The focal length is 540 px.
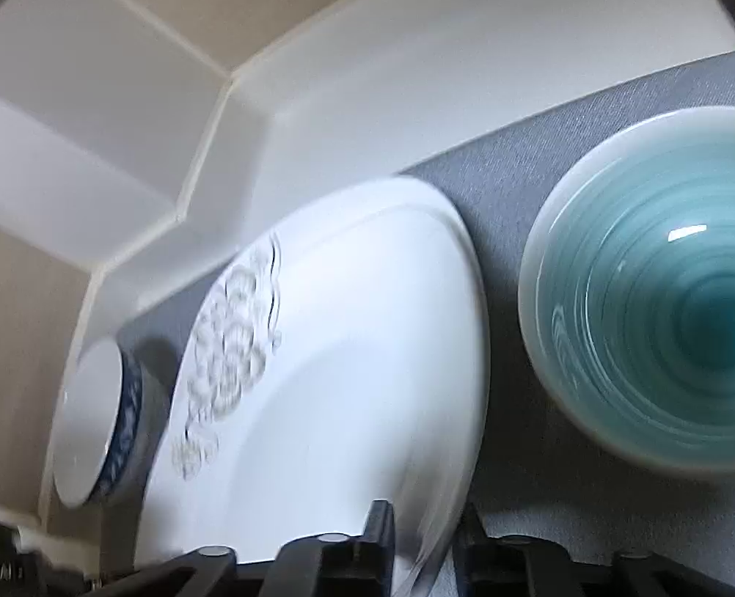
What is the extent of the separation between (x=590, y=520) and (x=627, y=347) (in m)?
0.06

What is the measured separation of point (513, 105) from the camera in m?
0.28

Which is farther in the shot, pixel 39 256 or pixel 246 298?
pixel 39 256

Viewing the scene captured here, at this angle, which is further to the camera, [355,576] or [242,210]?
[242,210]

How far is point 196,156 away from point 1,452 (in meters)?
0.29

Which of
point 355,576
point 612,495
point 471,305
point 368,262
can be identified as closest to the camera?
point 355,576

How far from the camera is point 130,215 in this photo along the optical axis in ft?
1.30

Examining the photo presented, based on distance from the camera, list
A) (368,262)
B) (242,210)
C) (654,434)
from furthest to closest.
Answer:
(242,210), (368,262), (654,434)

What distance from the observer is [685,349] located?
0.17m

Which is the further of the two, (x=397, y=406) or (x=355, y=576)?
(x=397, y=406)

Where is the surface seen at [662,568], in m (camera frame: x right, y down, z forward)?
(0.047, 0.042, 0.069)

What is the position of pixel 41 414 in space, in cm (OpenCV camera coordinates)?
(-28.1, 8.6, 39.8)

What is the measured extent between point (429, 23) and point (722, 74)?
230mm

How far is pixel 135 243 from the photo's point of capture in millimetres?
424

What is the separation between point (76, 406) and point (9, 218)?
18.0 cm

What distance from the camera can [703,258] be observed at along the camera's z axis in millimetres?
169

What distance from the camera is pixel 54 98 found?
0.32m

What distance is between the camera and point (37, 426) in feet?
1.29

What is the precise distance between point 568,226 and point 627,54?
0.15 m

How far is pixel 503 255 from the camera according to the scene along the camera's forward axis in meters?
0.23

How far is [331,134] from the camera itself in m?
0.40

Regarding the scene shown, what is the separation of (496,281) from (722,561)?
0.14 metres

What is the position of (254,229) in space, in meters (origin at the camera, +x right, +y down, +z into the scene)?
(-0.085, -0.053, 0.404)
